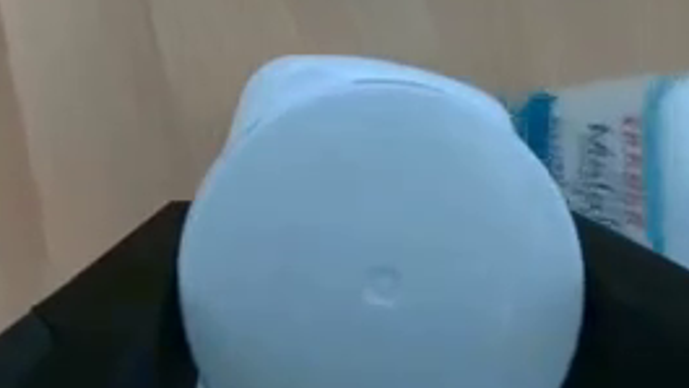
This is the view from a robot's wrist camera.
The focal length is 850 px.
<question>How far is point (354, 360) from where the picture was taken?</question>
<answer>It's 8 cm away.</answer>
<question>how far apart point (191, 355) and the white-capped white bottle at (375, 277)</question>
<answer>Roughly 2 cm.</answer>
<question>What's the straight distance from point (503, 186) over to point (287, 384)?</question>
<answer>The distance is about 3 cm.</answer>
